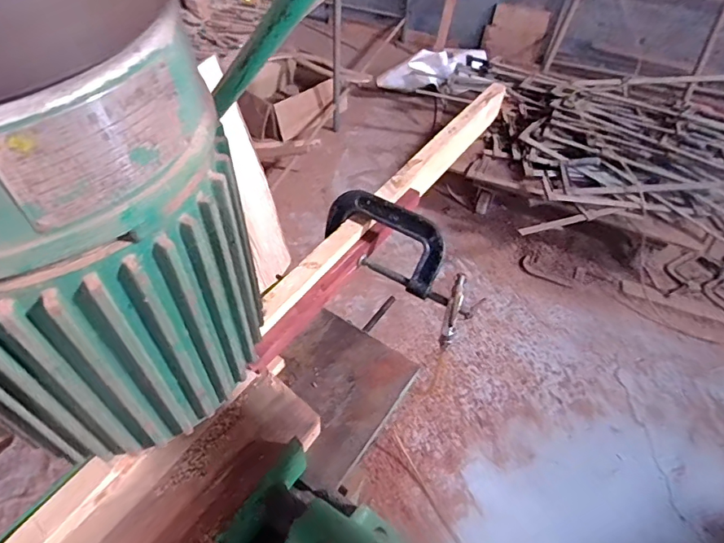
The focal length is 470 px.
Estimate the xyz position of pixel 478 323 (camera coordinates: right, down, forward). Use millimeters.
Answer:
(420, 189, 1716)

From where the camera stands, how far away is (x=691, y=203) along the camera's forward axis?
1868mm

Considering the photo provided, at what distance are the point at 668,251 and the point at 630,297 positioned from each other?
0.281m

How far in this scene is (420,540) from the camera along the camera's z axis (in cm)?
124.7

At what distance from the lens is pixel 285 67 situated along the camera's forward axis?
2522 millimetres

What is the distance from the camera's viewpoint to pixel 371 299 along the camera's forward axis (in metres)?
1.756

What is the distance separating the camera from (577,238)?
1.956m

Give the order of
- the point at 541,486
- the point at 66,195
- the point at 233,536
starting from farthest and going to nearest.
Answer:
the point at 541,486 > the point at 233,536 > the point at 66,195

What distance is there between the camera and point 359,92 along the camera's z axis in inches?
99.11

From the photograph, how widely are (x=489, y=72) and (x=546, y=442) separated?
5.896ft

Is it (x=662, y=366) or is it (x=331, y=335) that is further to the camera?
(x=662, y=366)

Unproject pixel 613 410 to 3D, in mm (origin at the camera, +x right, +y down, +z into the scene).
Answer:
(799, 444, 1521)

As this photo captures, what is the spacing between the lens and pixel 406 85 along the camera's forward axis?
8.168 feet

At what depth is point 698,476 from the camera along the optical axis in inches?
55.09

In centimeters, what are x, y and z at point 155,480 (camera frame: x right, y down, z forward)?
(-22.1, 22.4, 49.4)

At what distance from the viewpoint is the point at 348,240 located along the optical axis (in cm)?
69.3

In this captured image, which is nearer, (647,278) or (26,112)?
(26,112)

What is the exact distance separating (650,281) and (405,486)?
4.183 feet

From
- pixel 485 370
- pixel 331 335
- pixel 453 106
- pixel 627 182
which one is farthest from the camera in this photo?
pixel 453 106

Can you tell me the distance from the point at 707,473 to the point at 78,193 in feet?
5.814

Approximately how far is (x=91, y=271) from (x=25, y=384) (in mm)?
83

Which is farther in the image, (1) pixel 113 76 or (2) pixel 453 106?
(2) pixel 453 106

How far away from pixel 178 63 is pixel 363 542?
42.3 centimetres
